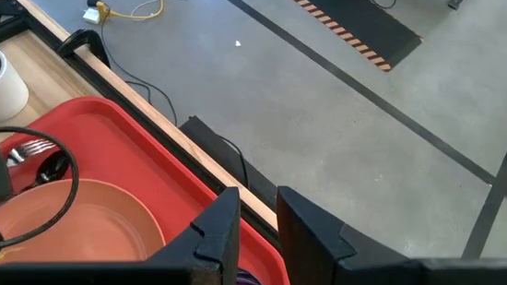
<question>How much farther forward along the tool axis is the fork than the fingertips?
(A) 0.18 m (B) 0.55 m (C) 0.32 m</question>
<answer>(C) 0.32 m</answer>
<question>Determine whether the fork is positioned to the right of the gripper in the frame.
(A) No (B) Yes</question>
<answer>(A) No</answer>
